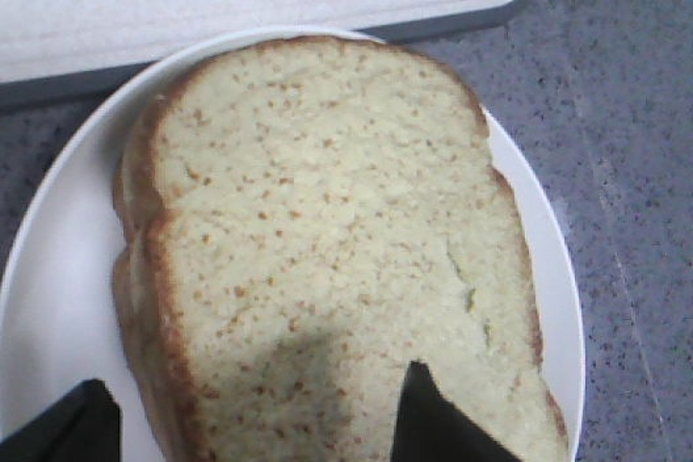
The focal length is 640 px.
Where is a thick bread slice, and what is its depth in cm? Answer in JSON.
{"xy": [318, 213], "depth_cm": 15.4}
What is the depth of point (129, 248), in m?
0.156
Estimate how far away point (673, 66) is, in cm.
29.0
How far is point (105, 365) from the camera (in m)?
0.162
